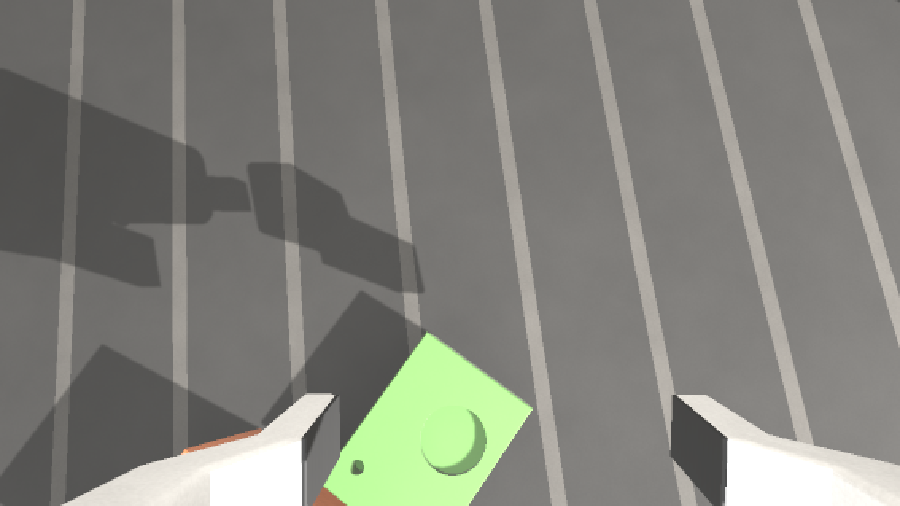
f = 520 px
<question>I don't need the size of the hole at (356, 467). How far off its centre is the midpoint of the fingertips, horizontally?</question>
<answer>2 inches.</answer>
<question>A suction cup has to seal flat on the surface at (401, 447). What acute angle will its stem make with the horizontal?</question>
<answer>90 deg.</answer>
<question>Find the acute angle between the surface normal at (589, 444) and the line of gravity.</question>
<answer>0 deg.</answer>
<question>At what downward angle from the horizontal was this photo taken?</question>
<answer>77 deg.</answer>
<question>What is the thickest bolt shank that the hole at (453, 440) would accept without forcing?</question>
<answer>1 inch.</answer>
